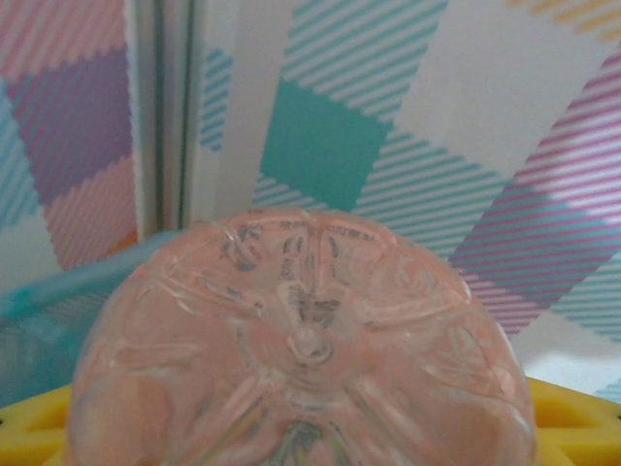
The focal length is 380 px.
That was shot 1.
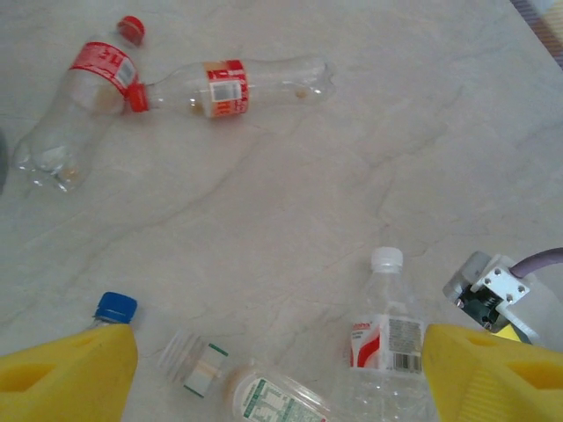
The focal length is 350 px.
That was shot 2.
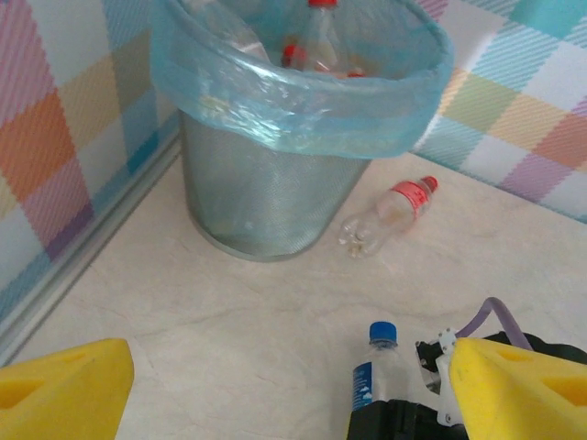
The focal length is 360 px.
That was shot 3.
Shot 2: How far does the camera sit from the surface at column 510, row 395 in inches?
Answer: 2.4
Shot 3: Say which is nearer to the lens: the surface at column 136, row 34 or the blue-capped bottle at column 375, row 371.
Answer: blue-capped bottle at column 375, row 371
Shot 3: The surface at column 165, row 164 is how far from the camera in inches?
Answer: 21.5
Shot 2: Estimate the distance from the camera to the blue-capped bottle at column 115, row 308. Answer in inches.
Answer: 11.3
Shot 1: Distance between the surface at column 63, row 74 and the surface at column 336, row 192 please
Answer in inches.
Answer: 7.9
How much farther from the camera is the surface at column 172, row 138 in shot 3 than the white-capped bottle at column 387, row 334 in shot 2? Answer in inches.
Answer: 11.9
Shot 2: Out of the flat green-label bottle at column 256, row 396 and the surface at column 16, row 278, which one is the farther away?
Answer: surface at column 16, row 278
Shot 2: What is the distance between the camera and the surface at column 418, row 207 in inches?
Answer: 17.2
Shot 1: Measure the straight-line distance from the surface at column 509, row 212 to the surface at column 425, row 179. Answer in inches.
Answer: 2.4
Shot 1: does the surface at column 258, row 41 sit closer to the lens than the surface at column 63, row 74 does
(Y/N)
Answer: N
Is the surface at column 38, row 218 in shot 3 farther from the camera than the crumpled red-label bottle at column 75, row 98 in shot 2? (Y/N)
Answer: Y
